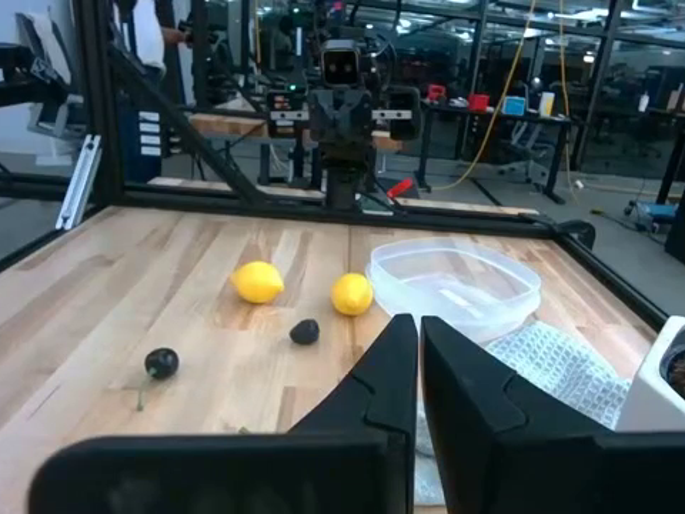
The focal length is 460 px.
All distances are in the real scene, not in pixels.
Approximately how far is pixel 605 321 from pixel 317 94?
422 millimetres

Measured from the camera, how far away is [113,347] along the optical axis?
412mm

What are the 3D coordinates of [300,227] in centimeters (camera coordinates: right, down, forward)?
(-6.2, -4.5, 71.9)

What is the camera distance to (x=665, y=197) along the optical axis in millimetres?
4133

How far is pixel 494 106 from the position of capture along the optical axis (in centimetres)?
432.2

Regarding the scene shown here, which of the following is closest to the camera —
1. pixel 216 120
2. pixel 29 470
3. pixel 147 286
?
pixel 29 470

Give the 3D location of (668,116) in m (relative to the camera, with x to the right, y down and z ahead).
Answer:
(2.696, -1.165, 3.586)

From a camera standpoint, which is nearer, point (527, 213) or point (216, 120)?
point (527, 213)

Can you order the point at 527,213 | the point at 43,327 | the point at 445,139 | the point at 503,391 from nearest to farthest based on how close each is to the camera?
the point at 503,391 → the point at 43,327 → the point at 527,213 → the point at 445,139

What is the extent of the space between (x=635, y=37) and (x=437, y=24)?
190.5 centimetres

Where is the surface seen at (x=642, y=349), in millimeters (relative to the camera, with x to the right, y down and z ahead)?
(317, 97, 461)

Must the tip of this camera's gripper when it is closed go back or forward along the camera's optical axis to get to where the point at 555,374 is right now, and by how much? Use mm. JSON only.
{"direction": "forward", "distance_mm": 233}

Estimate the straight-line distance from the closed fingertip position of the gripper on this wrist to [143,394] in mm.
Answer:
316

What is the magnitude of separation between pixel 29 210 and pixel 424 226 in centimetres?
58.7

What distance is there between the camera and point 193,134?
72.1 centimetres

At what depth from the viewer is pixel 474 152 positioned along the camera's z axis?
4659 mm

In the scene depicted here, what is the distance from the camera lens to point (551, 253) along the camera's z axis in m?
0.704

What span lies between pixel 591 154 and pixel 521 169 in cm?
72.8

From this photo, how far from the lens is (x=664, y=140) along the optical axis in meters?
4.500

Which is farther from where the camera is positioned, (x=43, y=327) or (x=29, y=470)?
(x=43, y=327)

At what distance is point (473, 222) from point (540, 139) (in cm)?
443.8

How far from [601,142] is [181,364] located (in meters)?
5.237

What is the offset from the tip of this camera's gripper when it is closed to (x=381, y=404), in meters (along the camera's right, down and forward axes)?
(-0.015, 0.003, -0.043)

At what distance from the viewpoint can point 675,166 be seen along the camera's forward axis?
397.3 cm

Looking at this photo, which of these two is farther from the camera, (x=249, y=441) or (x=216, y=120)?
(x=216, y=120)

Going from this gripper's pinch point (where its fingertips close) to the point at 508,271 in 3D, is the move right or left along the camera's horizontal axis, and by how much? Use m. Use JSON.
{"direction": "right", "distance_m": 0.178}

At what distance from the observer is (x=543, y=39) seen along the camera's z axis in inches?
167.41
